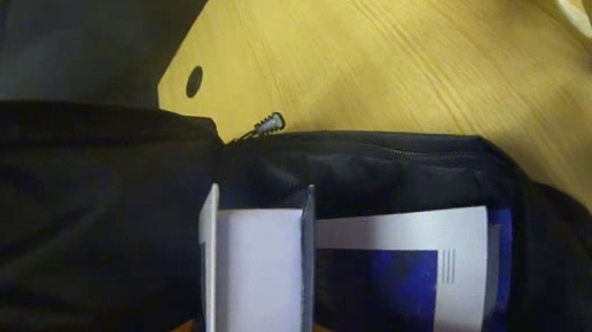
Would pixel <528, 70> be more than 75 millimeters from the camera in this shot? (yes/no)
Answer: yes
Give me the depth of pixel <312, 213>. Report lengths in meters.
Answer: Approximately 0.111 meters.
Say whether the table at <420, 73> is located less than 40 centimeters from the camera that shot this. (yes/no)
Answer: yes
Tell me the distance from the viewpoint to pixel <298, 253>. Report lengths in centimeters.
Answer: The depth is 11.4 centimeters.
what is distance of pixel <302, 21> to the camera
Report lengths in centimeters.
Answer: Its depth is about 34.8 centimeters.
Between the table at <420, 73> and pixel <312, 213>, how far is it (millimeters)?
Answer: Just about 173 millimeters.
